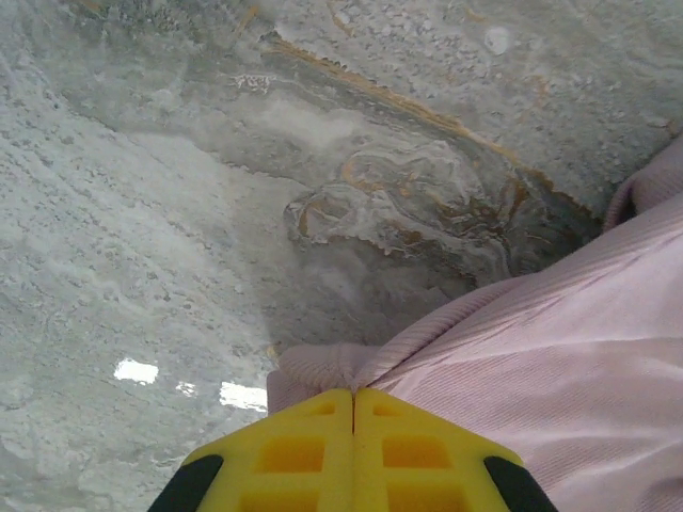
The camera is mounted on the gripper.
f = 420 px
A string stretched from pixel (101, 260) to pixel (366, 262) would measure 10.1 cm.
From the viewpoint of this photo, pixel (435, 177) is 17.0 cm away.
Going straight from pixel (537, 379) to pixel (435, 177) covers 9.9 cm.
The camera sees pixel (517, 67) at a depth of 16.7 cm.
The direct distance between pixel (460, 259) and pixel (517, 67) works out to 8.1 cm.
Seen from the camera, pixel (656, 19) lies at a depth of 17.3 cm.
Given pixel (460, 259) and pixel (101, 260), the farther one from the lens is pixel (460, 259).
Looking through the camera, pixel (537, 379) is about 18.2 cm away.
